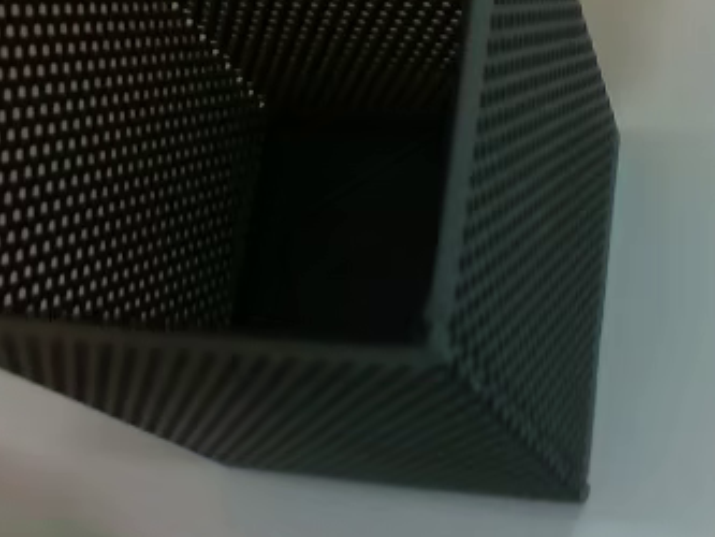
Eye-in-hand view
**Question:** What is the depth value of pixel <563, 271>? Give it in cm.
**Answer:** It's about 19.8 centimeters away.

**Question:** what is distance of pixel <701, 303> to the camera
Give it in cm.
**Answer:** Somewhere near 23.1 centimeters.

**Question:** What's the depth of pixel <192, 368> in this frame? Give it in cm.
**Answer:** Roughly 15.7 centimeters from the viewpoint.

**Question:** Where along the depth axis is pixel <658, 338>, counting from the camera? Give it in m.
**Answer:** Estimated at 0.231 meters.

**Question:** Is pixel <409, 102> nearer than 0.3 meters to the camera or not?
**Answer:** yes

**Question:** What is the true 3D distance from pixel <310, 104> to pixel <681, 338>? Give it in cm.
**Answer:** Estimated: 8.5 centimeters.

